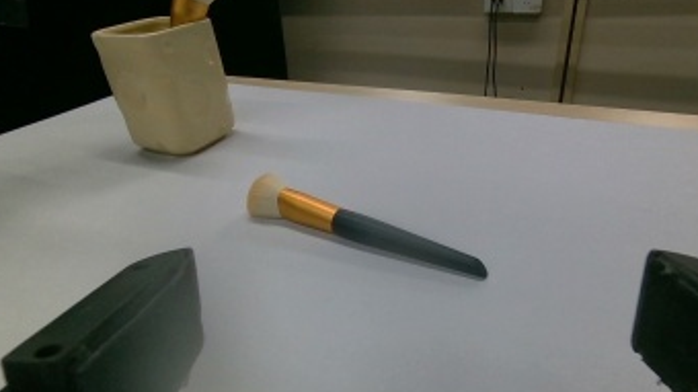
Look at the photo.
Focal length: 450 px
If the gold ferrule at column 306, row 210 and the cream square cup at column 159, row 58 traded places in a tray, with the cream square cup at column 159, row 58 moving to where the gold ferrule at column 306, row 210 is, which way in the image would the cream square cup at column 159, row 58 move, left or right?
Right.

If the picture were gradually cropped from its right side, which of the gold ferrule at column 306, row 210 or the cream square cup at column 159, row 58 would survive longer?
The cream square cup.

